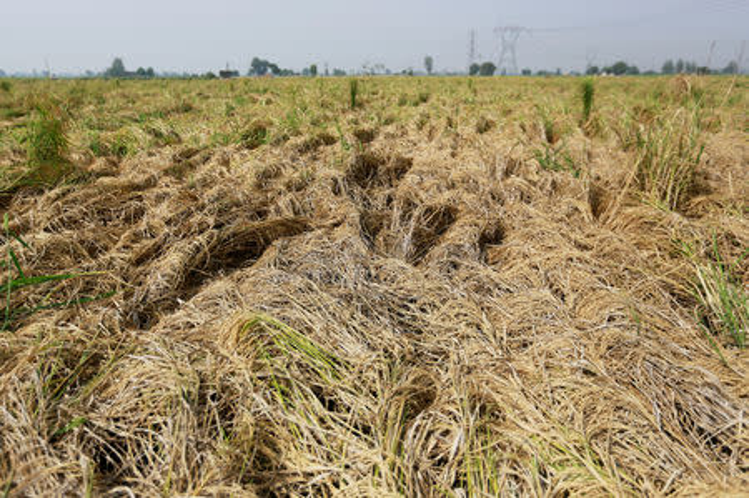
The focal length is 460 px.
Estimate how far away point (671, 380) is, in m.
2.144
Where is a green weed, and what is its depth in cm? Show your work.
Location: (669, 157)
Edge pixels: (659, 202), (679, 109)
Apparent size = √((679 − 659)² + (202 − 109)²) = 95 px
Physical size ≈ 75.0 cm
Depth = focal length × physical size ÷ apparent size = 460 × 75.0 ÷ 95 = 363.2 cm
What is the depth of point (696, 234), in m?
3.088
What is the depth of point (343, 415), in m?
2.047
